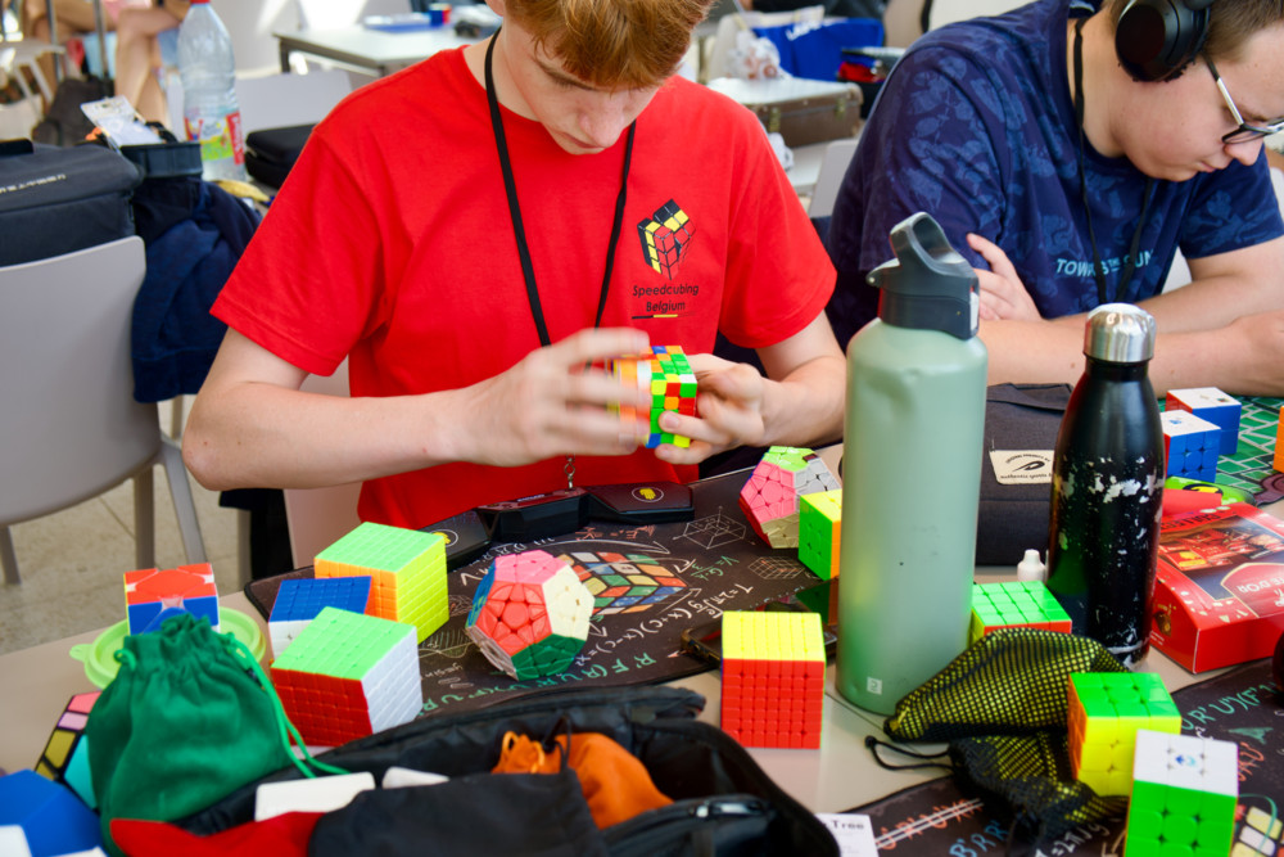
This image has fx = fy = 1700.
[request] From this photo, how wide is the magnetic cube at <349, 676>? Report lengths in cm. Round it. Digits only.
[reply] 7
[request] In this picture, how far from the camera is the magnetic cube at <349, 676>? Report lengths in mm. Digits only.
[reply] 889
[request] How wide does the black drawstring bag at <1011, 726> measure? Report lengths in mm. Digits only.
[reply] 110
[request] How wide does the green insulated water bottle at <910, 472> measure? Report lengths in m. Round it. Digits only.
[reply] 0.07
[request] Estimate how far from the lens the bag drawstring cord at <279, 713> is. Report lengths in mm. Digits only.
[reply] 866
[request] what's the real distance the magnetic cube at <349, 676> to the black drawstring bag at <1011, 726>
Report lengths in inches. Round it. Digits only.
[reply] 14
